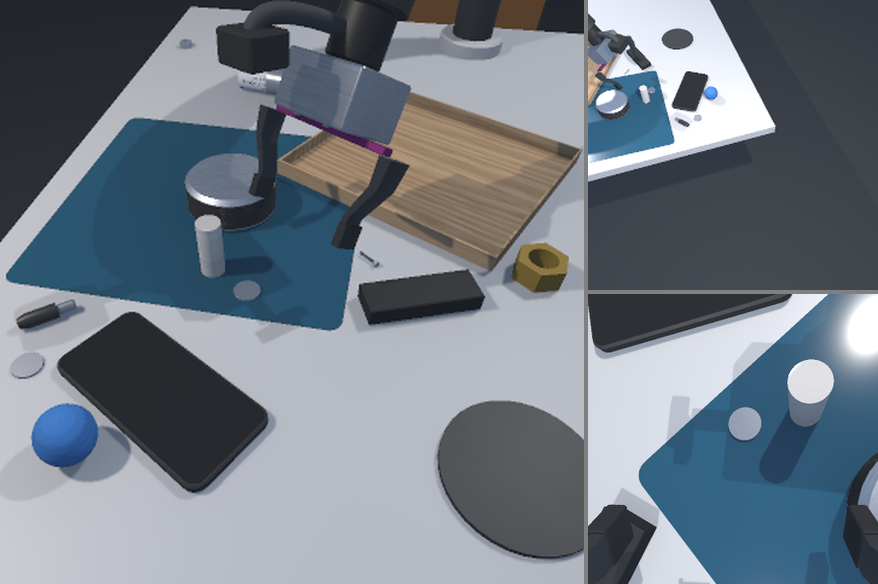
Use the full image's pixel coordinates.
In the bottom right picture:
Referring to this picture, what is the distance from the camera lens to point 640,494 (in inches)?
7.19

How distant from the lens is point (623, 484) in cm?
18.7

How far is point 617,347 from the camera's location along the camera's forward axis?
0.201 meters

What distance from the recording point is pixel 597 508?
189mm

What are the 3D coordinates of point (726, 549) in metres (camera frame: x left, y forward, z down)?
(0.004, 0.162, 0.072)

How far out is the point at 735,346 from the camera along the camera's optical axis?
183 mm

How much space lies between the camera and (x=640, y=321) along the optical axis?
195mm

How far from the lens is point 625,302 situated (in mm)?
200

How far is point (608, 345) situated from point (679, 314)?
57mm

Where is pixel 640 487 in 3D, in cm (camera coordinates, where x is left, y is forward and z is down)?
(6.4, 18.4, 3.4)

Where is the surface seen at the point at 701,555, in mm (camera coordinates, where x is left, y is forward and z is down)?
(20, 165, 77)

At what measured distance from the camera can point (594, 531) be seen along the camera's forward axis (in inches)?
4.09

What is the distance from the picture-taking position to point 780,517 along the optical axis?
157 millimetres
